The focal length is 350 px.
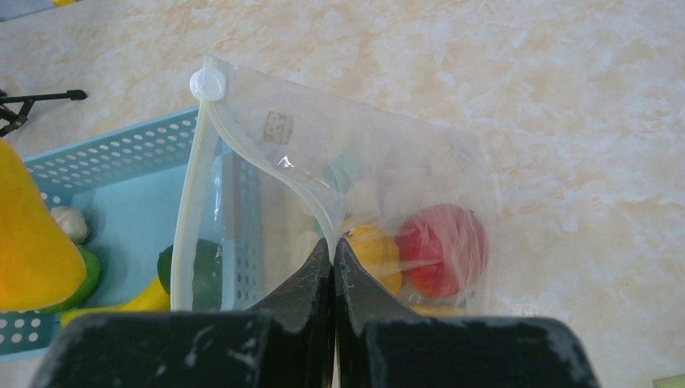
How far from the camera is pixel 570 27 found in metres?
0.36

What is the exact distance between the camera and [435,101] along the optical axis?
14.60 inches

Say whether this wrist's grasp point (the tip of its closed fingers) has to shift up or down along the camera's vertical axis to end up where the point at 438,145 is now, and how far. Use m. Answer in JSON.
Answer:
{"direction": "up", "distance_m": 0.072}

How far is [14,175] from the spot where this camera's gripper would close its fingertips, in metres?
0.15

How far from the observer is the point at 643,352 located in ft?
0.85

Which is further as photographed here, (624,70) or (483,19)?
(483,19)

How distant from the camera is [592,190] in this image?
30.3 cm

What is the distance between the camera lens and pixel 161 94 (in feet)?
1.59

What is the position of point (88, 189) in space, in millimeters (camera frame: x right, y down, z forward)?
(-333, -9, 452)

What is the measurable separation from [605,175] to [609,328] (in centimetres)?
12.9

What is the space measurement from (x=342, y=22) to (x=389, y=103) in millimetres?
142

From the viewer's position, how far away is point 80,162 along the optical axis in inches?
15.54

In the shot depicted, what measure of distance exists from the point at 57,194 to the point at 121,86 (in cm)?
17.9

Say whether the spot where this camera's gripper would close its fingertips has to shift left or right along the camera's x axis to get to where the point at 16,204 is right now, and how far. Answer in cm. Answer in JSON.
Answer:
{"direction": "left", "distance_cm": 14.5}

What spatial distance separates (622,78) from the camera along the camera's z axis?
32.8 cm

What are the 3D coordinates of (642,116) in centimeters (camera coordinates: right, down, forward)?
(27.2, -7.2, 31.2)

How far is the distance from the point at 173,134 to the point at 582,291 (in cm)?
41.1

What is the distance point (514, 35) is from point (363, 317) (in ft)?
1.33

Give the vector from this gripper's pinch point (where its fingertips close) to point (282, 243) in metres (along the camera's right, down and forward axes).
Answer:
(-0.056, 0.026, 0.196)

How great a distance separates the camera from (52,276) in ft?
0.55

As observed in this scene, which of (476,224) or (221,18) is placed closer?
(476,224)

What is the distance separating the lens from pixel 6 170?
0.16 m

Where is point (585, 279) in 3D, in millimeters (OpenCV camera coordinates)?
(199, 68, 283)

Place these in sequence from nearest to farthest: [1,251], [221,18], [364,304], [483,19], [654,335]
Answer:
[364,304], [1,251], [654,335], [483,19], [221,18]

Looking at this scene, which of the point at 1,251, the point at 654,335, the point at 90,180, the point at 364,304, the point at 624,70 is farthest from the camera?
the point at 90,180

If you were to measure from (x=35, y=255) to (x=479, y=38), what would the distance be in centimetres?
42.0

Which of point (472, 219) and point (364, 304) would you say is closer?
point (364, 304)
